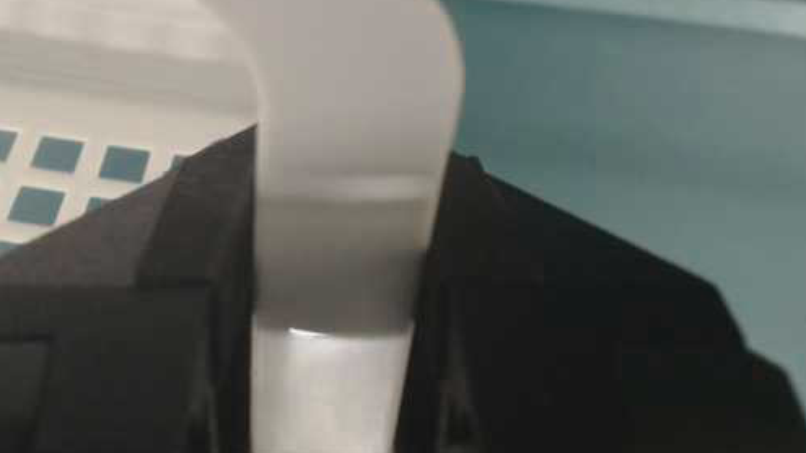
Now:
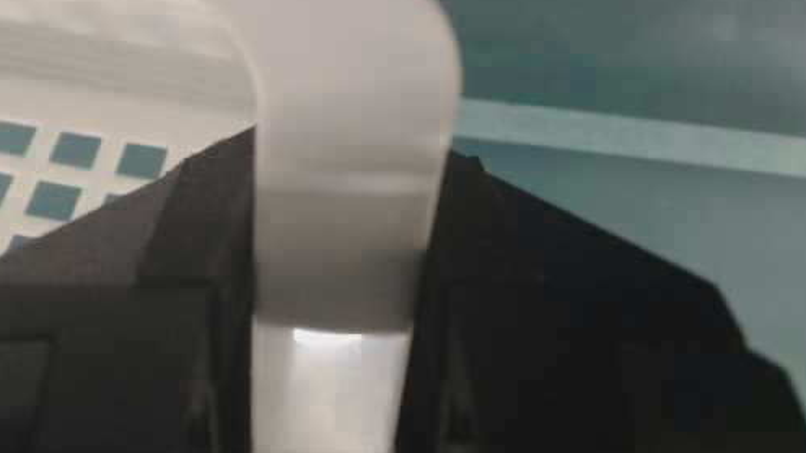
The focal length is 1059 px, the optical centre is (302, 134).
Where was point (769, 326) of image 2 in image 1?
[683, 149]
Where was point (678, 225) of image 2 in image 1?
[611, 63]
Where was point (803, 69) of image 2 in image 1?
out of view
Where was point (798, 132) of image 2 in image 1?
out of view
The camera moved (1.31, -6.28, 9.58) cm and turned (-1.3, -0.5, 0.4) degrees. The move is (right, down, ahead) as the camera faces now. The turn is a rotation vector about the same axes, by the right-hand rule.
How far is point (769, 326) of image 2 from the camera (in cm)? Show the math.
Match in image 1: (683, 149)
Lens distortion: small
With the camera's turn undone = (683, 149) rotated by (1.3, 0.5, -0.4) degrees = (693, 122)
Parallax in y = 122 - 326 = -204 px
Pixels from centre = 122 - 134 = -12 px
Depth = (focal length × move down - pixels from centre × move ahead) / parallax = (1059 × (-6.28) - (-12) × 9.58) / (-204) = (-6650.52 - (-114.96)) / (-204) = -6535.56 / (-204) = 32.0 cm
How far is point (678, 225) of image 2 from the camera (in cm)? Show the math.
Match in image 1: (611, 63)
Lens distortion: small
With the camera's turn undone = (611, 63) rotated by (1.3, 0.5, -0.4) degrees = (621, 36)
Parallax in y = 36 - 225 = -189 px
Pixels from centre = 36 - 134 = -98 px
Depth = (focal length × move down - pixels from centre × move ahead) / parallax = (1059 × (-6.28) - (-98) × 9.58) / (-189) = (-6650.52 - (-938.84)) / (-189) = -5711.68 / (-189) = 30.2 cm
